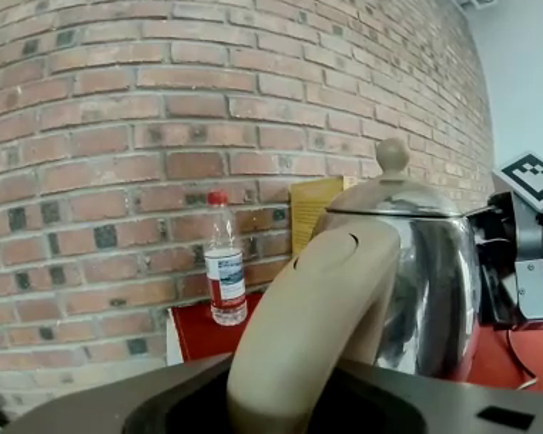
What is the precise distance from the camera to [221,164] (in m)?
0.412

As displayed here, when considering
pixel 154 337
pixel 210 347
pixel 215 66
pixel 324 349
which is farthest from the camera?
pixel 215 66

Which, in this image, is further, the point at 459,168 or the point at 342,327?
the point at 459,168

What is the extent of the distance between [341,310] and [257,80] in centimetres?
49.3

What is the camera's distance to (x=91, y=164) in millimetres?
313

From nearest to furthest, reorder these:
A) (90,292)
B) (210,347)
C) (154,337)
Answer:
(210,347) → (90,292) → (154,337)

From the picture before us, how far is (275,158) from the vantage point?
0.459 m

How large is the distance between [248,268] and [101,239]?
0.292 m

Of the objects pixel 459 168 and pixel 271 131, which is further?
pixel 459 168

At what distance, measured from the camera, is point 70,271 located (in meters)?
0.298

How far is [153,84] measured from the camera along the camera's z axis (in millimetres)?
348

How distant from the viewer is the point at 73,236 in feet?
0.988

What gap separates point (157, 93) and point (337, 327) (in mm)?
458

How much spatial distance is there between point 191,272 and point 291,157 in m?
0.322

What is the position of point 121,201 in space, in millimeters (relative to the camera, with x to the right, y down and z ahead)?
(-264, -34, 339)

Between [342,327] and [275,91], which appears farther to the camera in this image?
[275,91]

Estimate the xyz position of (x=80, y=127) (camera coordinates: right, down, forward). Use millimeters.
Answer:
(-332, -171, 298)

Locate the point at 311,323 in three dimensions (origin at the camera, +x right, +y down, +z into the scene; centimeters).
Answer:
(1.3, 3.3, 6.2)

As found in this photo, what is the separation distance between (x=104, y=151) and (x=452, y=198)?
48.99 inches

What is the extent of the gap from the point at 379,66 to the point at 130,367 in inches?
41.74

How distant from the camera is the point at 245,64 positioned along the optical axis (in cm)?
41.9

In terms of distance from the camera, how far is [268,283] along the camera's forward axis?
18.43 inches

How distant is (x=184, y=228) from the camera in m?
0.388
